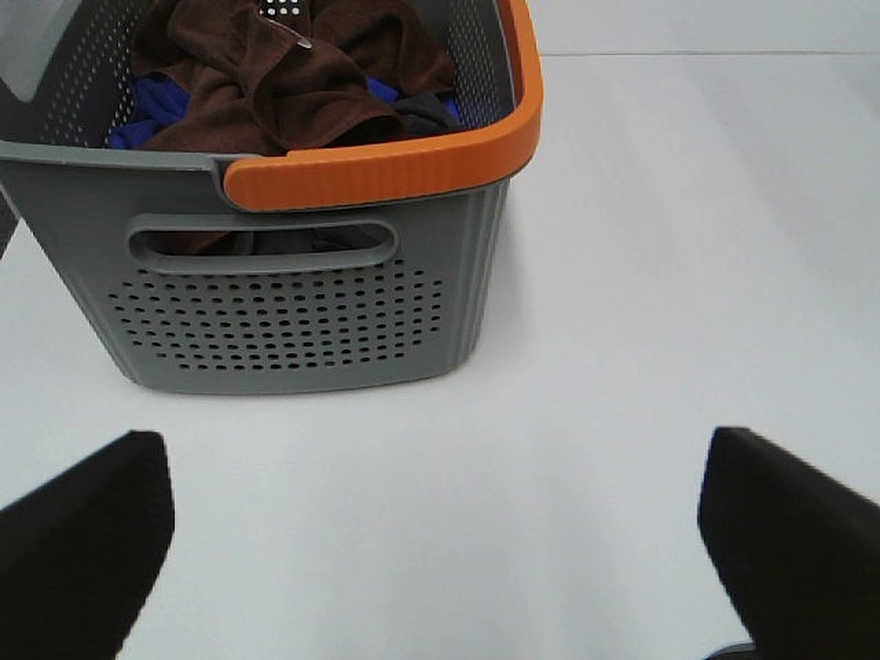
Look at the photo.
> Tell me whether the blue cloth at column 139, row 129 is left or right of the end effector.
With the gripper as reference, the blue cloth at column 139, row 129 sits to the left.
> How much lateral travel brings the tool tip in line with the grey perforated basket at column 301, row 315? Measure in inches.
The TCP must translate sideways to align with the grey perforated basket at column 301, row 315, by 2.7 in to the left.
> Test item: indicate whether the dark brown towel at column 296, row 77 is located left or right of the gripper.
Aligning the TCP with the dark brown towel at column 296, row 77 requires a shift to the left.
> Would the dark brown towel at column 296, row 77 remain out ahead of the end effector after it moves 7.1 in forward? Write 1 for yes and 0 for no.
1
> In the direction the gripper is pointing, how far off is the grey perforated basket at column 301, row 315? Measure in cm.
Ignoring sideways offset, the grey perforated basket at column 301, row 315 is ahead of the fingertips along the tool axis by 23.0 cm.
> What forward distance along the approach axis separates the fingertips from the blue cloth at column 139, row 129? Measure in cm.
Depth-wise, along the approach, the blue cloth at column 139, row 129 lies in front of the fingers by 35.7 cm.
